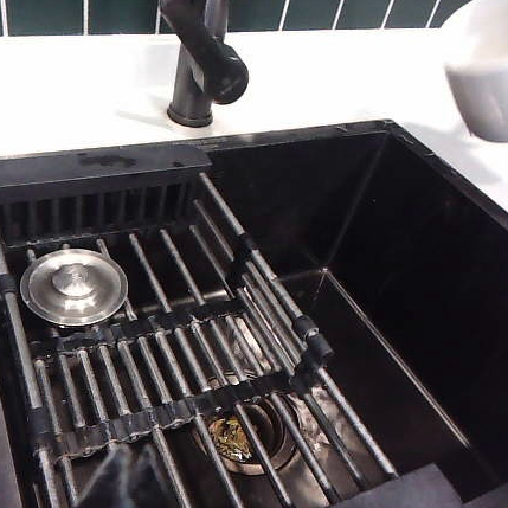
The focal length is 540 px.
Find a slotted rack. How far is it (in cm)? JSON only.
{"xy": [180, 362], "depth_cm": 43.1}
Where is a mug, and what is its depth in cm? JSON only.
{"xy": [499, 39], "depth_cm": 41.8}
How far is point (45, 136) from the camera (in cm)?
50.2
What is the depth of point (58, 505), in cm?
28.4
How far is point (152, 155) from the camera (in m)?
0.492
